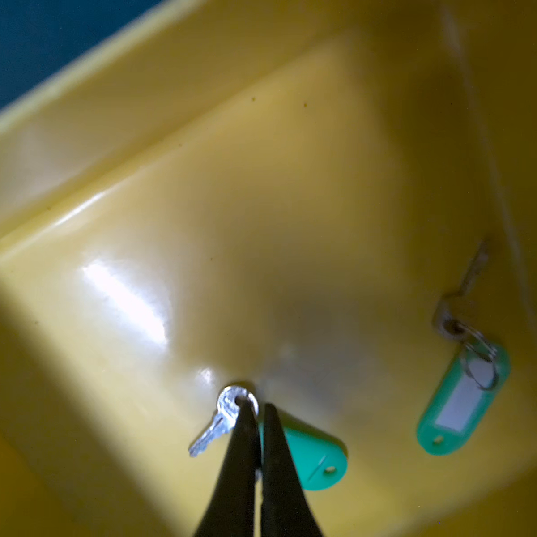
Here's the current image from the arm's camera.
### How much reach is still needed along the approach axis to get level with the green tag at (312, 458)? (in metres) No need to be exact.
0.01

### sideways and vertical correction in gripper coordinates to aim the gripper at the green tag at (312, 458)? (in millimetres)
26 right and 29 down

